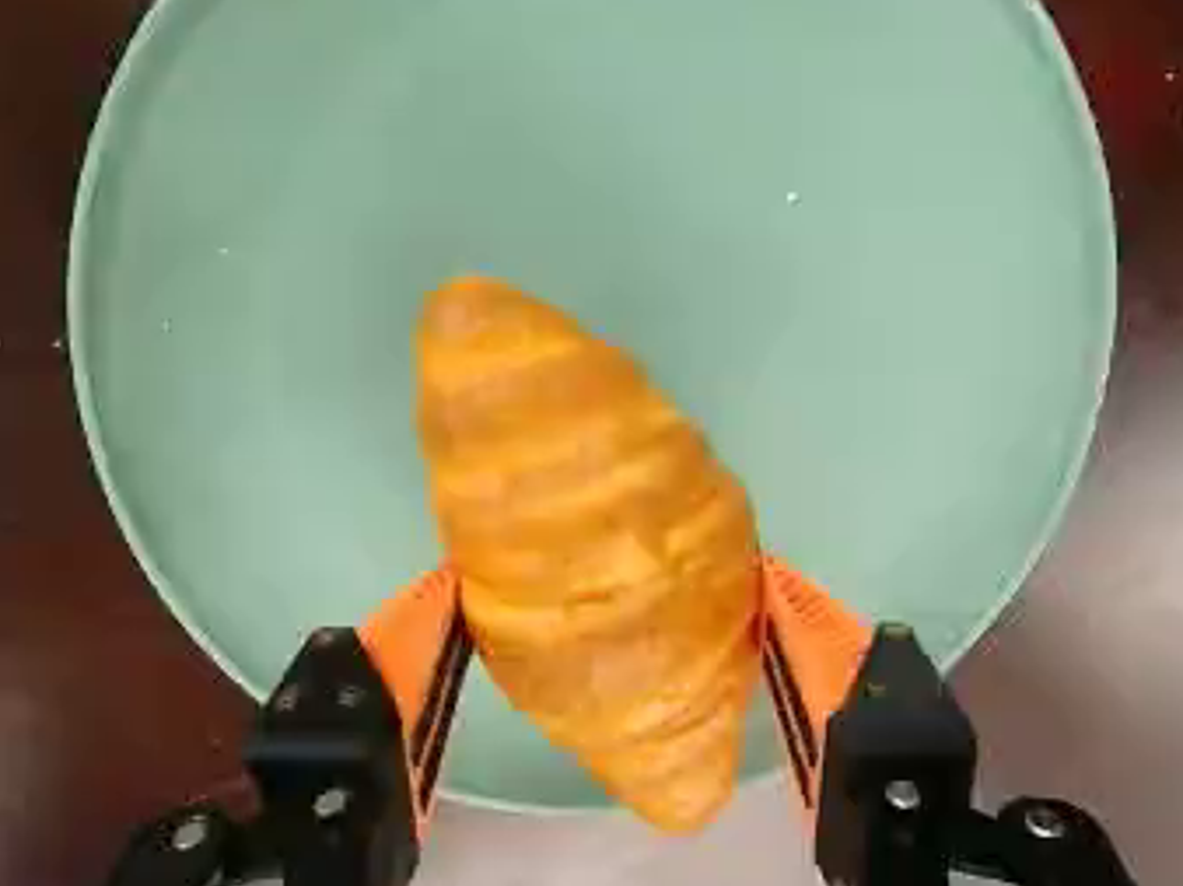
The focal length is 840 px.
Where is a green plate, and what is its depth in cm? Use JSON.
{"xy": [859, 117], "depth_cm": 20.3}
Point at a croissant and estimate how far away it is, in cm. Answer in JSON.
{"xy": [586, 537], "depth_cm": 15.9}
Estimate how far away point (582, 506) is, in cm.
15.8
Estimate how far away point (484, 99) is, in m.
0.195
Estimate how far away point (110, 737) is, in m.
0.236
